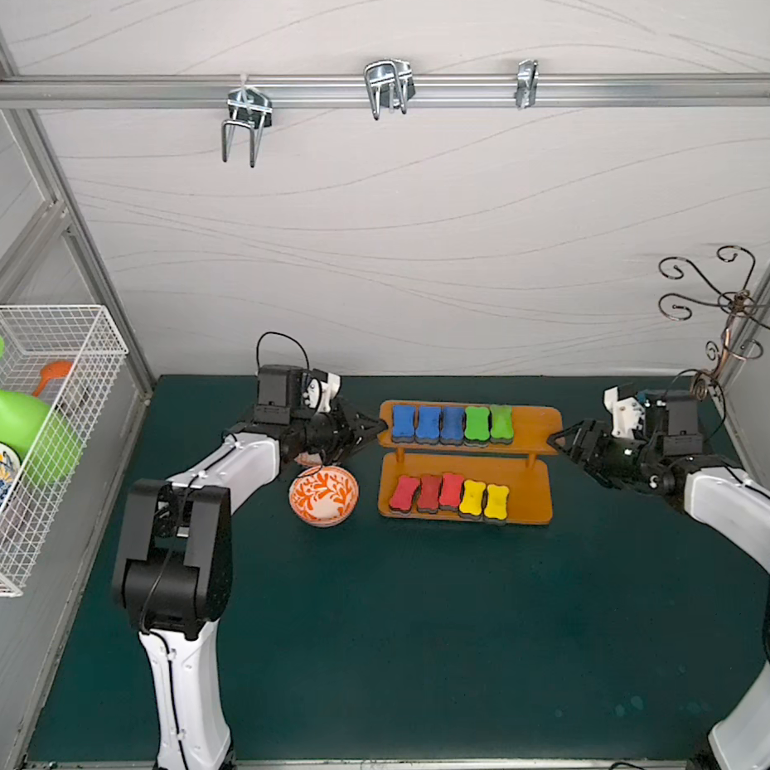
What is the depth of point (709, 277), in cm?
93.1
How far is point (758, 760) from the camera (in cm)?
60.7
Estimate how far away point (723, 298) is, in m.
0.906
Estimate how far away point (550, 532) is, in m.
1.022
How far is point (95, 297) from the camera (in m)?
1.074
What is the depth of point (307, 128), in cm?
88.5
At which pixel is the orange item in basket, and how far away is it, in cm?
(51, 370), 78.8 cm
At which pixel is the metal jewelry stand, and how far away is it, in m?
(741, 313), 0.894 m
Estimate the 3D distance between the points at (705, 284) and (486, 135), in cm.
40.3
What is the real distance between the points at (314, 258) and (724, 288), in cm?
66.5
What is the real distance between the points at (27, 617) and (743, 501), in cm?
95.7
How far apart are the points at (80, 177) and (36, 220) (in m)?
0.095
